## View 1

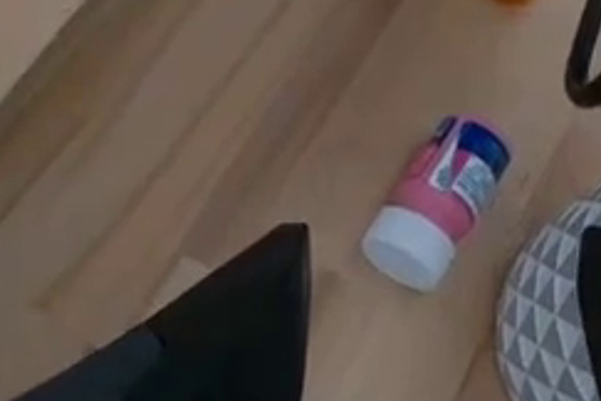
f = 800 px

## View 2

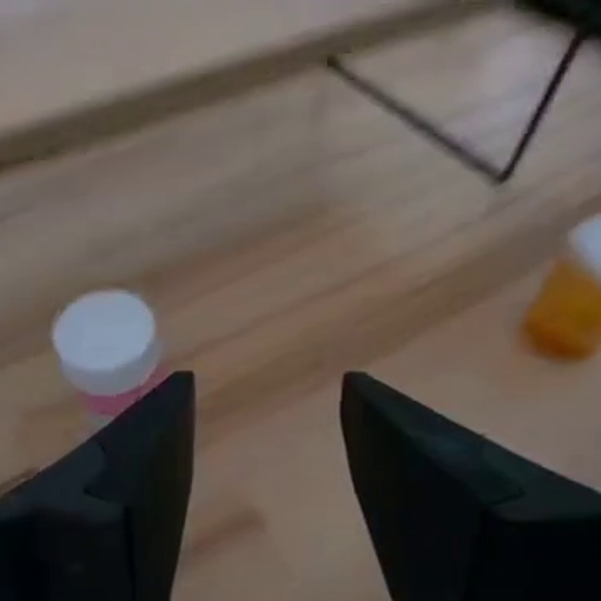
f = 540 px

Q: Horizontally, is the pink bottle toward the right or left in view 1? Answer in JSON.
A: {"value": "right"}
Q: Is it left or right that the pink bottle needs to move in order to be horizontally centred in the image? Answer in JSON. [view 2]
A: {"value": "right"}
